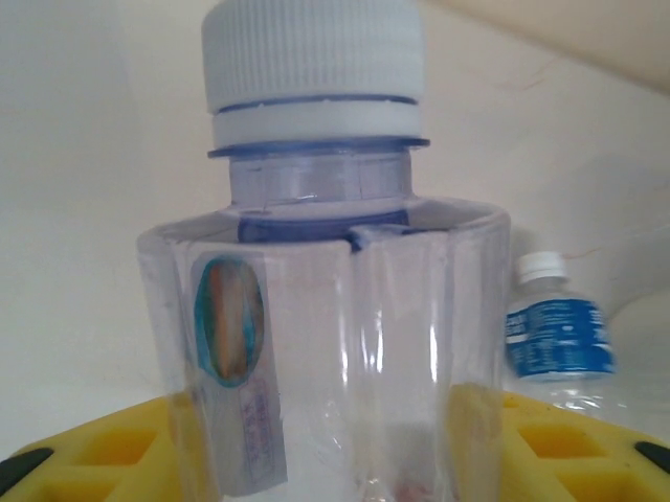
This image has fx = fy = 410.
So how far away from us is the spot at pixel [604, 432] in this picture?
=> Seen from the camera, the spot at pixel [604, 432] lies at a depth of 2.6 in.
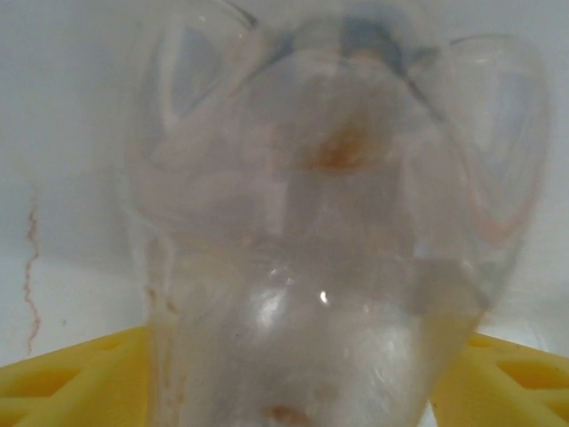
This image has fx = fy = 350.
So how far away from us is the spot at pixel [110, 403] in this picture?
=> Seen from the camera, the spot at pixel [110, 403] lies at a depth of 2.7 in.
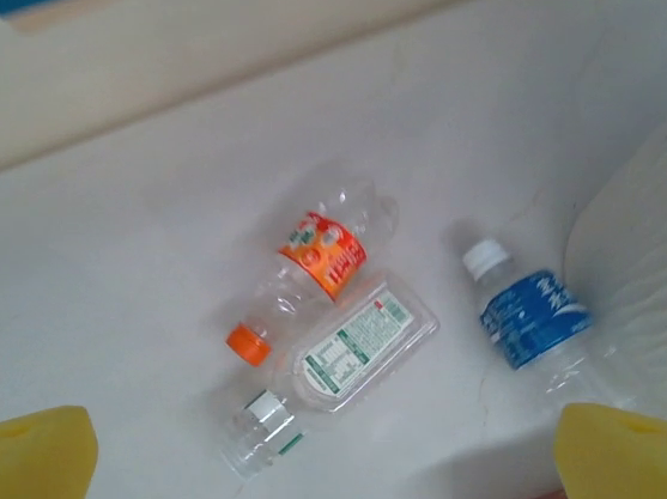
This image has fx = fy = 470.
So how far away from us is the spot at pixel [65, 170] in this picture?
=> Seen from the camera, the spot at pixel [65, 170] lies at a depth of 16.1 in.
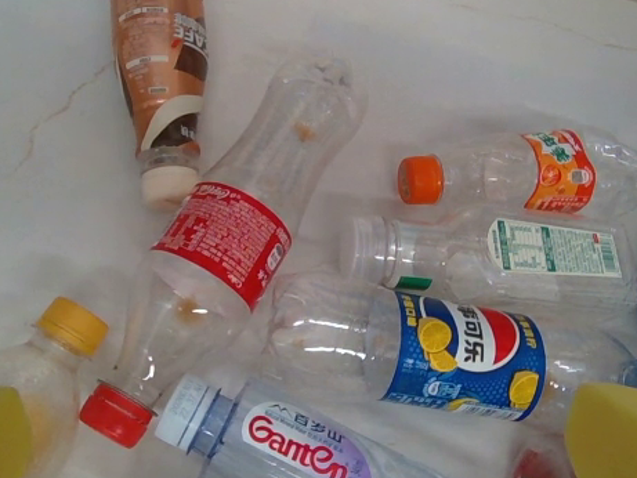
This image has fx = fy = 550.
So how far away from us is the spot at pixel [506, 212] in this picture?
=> Seen from the camera, the spot at pixel [506, 212] lies at a depth of 12.4 in.
